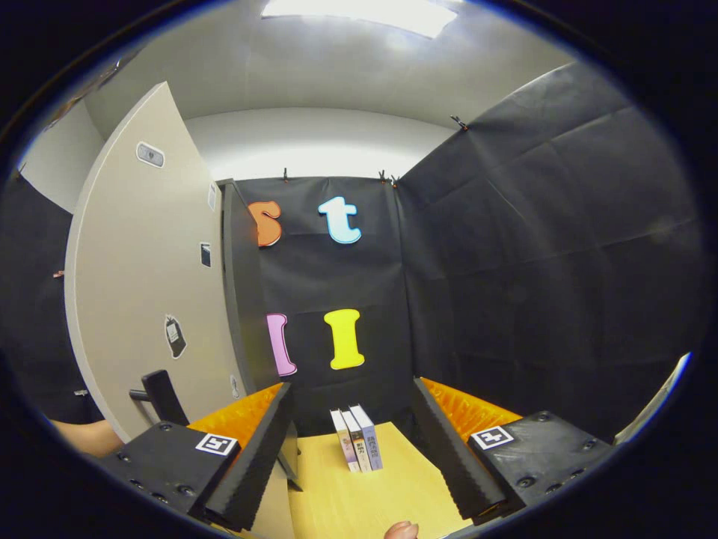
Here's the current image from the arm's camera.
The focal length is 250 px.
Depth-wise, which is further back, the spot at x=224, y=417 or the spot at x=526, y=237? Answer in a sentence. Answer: My answer is the spot at x=526, y=237.
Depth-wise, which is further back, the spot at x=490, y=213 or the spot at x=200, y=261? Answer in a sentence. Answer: My answer is the spot at x=490, y=213.
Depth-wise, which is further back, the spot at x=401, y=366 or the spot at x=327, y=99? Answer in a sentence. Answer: My answer is the spot at x=327, y=99.
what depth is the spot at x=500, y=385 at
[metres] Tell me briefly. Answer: About 0.637 m from the camera.
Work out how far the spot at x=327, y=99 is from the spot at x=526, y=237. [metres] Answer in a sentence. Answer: That's roughly 1.833 m.
